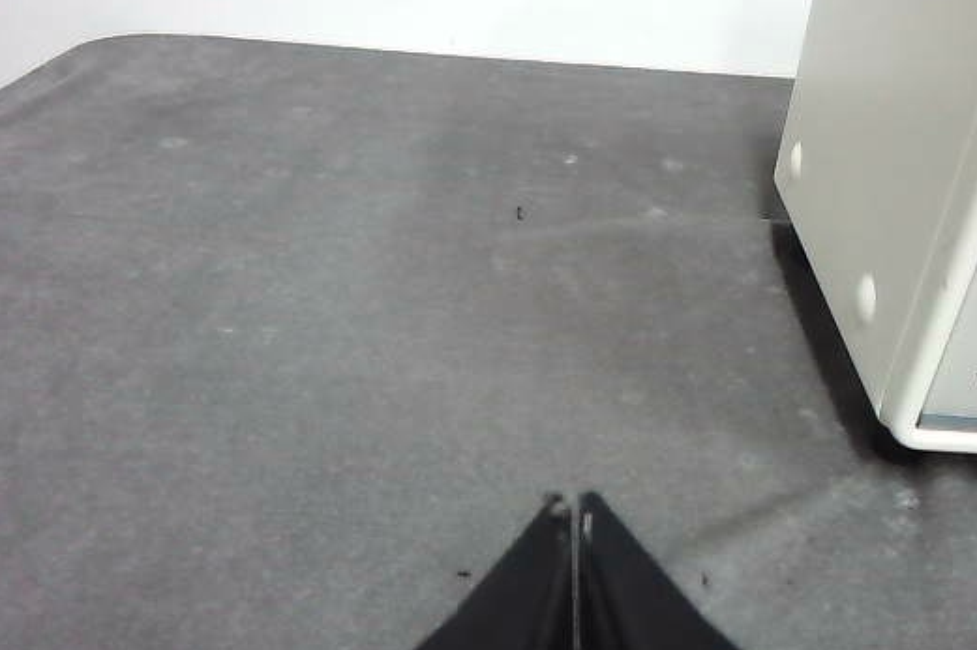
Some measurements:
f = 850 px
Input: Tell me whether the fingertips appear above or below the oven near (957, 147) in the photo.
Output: Below.
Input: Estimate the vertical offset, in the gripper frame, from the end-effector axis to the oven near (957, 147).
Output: Up 1.2 in.
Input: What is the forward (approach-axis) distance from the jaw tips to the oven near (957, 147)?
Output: 5.3 in.
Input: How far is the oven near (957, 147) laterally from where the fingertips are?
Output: Right 4.1 in.
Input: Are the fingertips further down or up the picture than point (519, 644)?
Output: Up.
